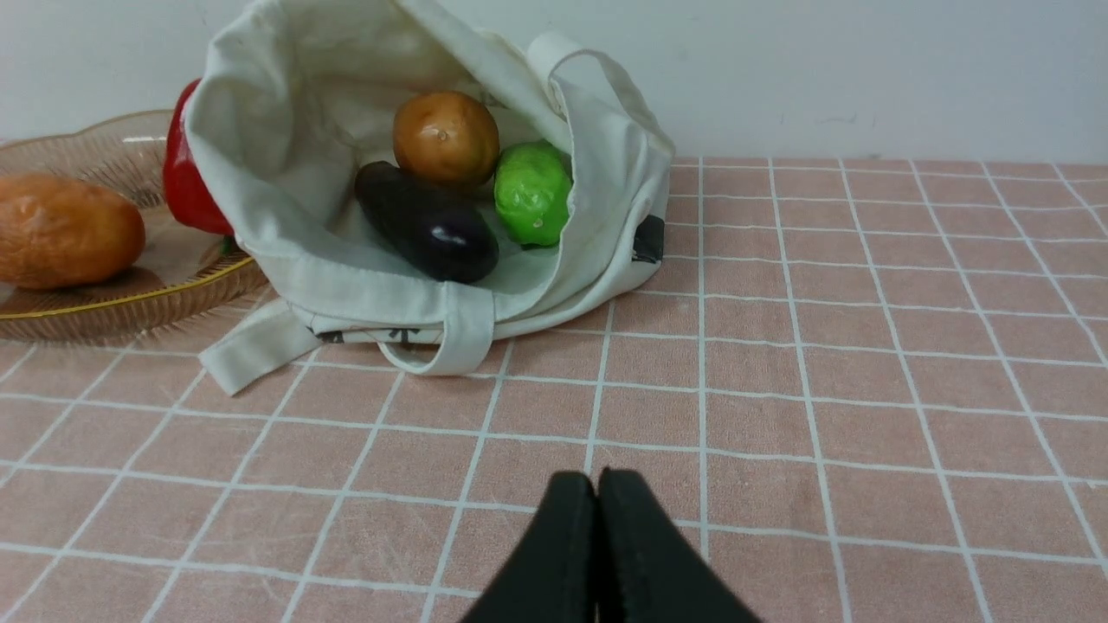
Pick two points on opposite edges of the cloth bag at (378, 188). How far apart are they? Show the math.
Physical size ≈ 21.9 cm
Opposite edges: (215, 199), (668, 169)
Apparent size = √((668 − 215)² + (199 − 169)²) = 454 px
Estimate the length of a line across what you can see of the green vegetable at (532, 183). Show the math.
Physical size ≈ 5.6 cm
Opposite edges: (528, 244), (536, 141)
Apparent size = √((536 − 528)² + (244 − 141)²) = 103 px
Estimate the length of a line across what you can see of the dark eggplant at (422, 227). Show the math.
Physical size ≈ 4.1 cm
Opposite edges: (406, 260), (442, 187)
Apparent size = √((442 − 406)² + (260 − 187)²) = 81 px
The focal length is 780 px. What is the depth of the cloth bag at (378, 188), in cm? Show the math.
Distance from the camera = focal length × physical size ÷ apparent size = 780 × 21.9 ÷ 454 = 37.6 cm
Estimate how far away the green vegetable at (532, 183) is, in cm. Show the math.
Distance from the camera = focal length × physical size ÷ apparent size = 780 × 5.6 ÷ 103 = 42.4 cm
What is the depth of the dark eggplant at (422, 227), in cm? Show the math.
Distance from the camera = focal length × physical size ÷ apparent size = 780 × 4.1 ÷ 81 = 39.5 cm
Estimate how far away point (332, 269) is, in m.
0.347
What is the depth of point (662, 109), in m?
0.535
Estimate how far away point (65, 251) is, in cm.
40.2
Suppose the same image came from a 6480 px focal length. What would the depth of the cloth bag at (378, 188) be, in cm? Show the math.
Distance from the camera = focal length × physical size ÷ apparent size = 6480 × 21.9 ÷ 454 = 312.6 cm
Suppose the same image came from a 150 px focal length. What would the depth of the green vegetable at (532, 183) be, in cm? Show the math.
Distance from the camera = focal length × physical size ÷ apparent size = 150 × 5.6 ÷ 103 = 8.2 cm
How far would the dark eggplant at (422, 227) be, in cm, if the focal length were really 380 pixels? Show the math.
Distance from the camera = focal length × physical size ÷ apparent size = 380 × 4.1 ÷ 81 = 19.2 cm
